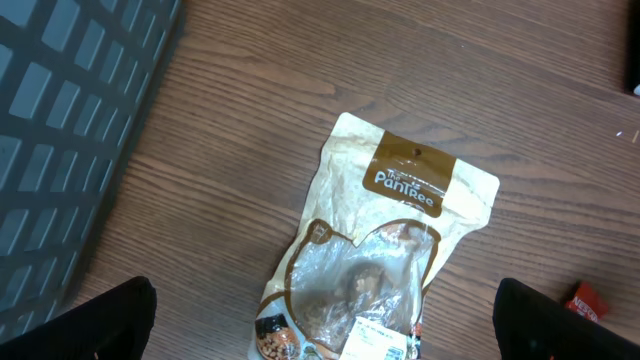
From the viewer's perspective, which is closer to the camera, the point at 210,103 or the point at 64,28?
the point at 64,28

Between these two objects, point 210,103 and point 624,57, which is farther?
point 624,57

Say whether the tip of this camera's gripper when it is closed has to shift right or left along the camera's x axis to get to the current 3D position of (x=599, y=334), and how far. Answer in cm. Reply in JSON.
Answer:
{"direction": "right", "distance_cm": 5.6}

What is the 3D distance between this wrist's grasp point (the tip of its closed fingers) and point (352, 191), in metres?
0.18

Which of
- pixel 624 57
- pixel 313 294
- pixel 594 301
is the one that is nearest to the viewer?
pixel 313 294

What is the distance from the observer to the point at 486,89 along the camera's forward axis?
0.31 metres

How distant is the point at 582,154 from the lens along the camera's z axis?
309mm

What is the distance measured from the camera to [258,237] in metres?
0.29

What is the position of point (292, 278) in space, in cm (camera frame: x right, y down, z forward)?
(-2.4, 8.3, 27.7)

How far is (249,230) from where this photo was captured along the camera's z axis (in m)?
0.29

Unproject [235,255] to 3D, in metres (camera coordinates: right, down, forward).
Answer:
(-0.076, 0.066, 0.288)

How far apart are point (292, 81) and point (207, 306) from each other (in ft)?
0.71

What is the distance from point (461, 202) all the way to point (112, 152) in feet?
0.92

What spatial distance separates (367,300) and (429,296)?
0.07m

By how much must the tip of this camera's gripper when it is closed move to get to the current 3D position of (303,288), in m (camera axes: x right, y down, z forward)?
(-0.014, 0.058, 0.180)

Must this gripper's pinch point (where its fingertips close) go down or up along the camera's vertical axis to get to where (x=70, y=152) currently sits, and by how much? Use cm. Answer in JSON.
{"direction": "up", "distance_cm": 5.0}

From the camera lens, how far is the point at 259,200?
0.29 m

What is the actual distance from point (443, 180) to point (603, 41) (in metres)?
0.23

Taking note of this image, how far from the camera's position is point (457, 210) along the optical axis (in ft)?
0.90

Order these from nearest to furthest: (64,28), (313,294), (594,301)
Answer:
(64,28) → (313,294) → (594,301)

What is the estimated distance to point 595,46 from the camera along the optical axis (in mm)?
321

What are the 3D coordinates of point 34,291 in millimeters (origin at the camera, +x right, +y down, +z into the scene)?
(-180, 70, 202)

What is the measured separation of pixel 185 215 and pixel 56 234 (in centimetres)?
9.7

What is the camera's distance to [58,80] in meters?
0.16

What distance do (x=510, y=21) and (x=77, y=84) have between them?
0.37m

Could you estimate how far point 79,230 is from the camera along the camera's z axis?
0.23 meters

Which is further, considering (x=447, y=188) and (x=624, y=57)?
(x=624, y=57)
